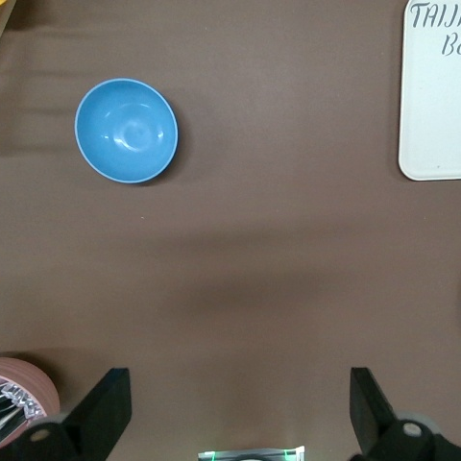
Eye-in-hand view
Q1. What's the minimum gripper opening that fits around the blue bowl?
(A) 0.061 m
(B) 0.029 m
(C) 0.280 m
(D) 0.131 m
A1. D

